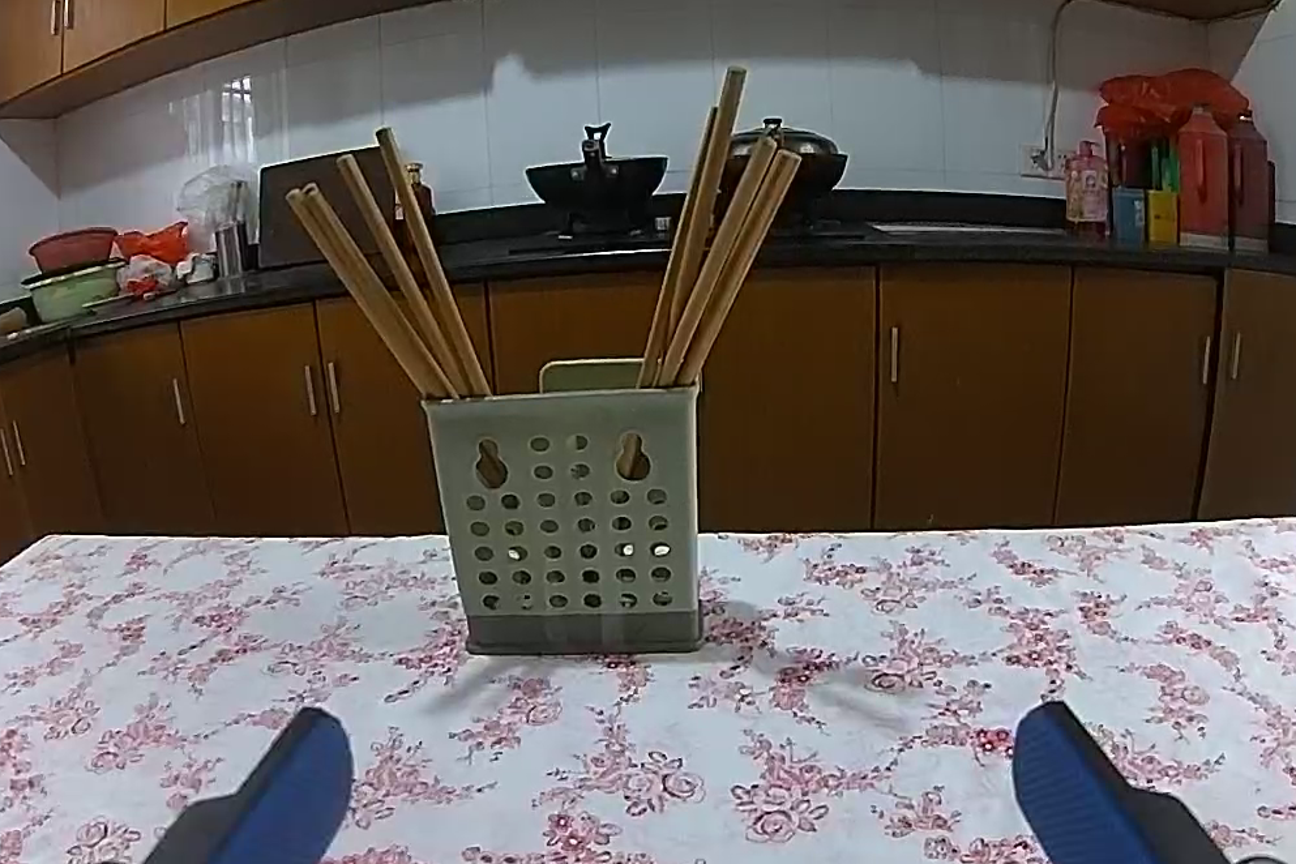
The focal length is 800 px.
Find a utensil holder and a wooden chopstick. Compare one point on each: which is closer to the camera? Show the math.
Utensil holder: pixel (568, 487), depth ~ 38.7 cm
Wooden chopstick: pixel (307, 205), depth ~ 30.0 cm
Compare the depths: 30.0 < 38.7
Answer: wooden chopstick
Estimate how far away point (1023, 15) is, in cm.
173.7
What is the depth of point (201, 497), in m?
1.673
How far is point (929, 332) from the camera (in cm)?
150.7
